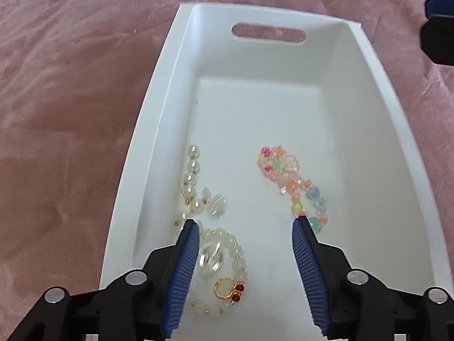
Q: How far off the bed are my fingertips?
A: 89 mm.
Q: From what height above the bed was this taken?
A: 215 mm.
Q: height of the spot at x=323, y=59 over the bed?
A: 51 mm.
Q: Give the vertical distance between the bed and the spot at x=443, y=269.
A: 108 mm.
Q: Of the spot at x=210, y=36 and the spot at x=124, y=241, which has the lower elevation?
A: The spot at x=210, y=36.
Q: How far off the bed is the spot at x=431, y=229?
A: 107 mm.
